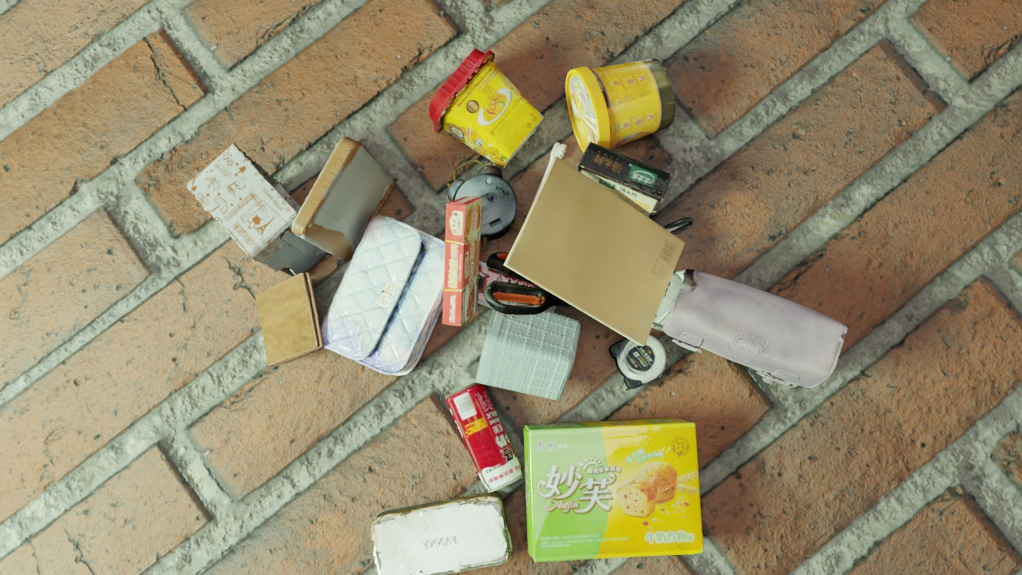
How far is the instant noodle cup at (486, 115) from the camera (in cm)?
97.4
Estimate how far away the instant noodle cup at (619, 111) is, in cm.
96.4
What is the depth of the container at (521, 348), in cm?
92.0
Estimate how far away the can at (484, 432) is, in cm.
93.4
